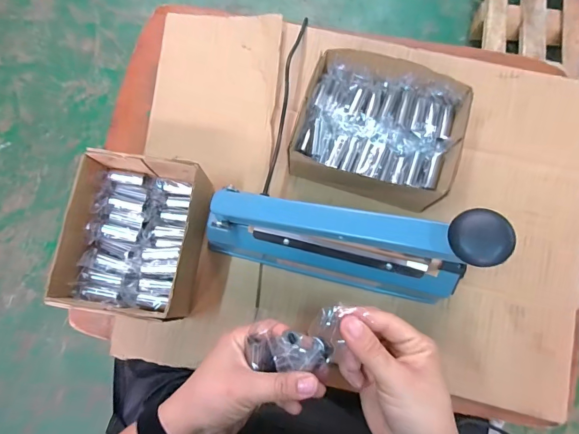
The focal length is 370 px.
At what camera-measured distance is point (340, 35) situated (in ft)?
1.86

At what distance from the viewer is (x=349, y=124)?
19.06 inches

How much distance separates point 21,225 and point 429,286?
1.17m

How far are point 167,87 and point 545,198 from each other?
564mm

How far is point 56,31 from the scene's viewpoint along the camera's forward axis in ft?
3.88

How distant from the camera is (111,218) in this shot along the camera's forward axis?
471mm

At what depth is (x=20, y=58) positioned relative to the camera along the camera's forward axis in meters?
1.17

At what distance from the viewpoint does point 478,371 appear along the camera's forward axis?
469 millimetres

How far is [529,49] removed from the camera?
107.4 centimetres

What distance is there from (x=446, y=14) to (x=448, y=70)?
0.86 meters

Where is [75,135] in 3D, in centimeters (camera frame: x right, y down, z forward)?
(-67.7, -25.8, 114.4)

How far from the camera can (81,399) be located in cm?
99.7

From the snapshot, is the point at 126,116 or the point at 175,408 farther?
the point at 126,116

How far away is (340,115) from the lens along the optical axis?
0.48 meters

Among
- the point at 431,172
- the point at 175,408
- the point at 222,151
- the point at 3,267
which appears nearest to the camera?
the point at 175,408

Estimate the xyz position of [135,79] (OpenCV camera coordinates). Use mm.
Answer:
(-236, -211, 556)

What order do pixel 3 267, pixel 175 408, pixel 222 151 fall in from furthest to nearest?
pixel 3 267 > pixel 222 151 > pixel 175 408

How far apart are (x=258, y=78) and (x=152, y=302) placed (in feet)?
1.14

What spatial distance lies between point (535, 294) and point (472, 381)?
0.14m

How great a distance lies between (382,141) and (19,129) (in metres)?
1.19

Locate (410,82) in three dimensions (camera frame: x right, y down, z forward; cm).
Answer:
(15.7, -17.5, 48.5)

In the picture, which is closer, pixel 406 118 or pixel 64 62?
pixel 406 118

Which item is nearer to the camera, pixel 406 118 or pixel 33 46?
pixel 406 118
